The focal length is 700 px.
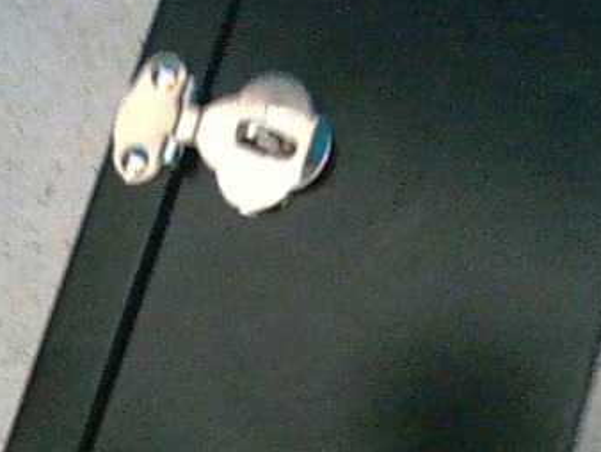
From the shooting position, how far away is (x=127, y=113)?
126 millimetres

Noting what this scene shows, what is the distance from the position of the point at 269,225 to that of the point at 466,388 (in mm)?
40

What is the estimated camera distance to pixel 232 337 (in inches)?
4.43

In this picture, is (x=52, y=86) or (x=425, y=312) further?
(x=52, y=86)

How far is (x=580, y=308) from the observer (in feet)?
0.337

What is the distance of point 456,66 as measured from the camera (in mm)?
116

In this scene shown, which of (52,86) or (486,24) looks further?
(52,86)

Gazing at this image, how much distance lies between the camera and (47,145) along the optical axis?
0.340 m

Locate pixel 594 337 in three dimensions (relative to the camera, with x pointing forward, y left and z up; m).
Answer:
(0.101, -0.041, -0.016)

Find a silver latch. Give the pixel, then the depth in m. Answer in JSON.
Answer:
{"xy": [226, 143], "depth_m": 0.119}

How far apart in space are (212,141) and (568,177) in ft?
0.184

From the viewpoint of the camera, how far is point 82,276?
0.396 feet

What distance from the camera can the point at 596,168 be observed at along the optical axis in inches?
4.22

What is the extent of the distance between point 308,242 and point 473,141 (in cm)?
3.0

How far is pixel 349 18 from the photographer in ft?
0.399

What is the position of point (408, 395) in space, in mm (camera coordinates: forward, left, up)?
(105, -16, -25)

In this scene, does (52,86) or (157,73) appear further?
(52,86)

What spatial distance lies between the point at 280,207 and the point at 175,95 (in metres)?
0.029
